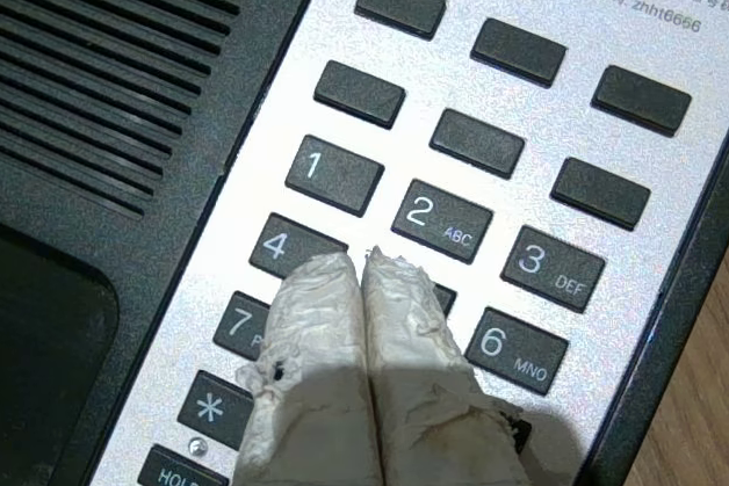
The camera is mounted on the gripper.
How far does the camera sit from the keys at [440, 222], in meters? 0.125 metres.
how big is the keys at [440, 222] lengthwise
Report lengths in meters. 0.014 metres.
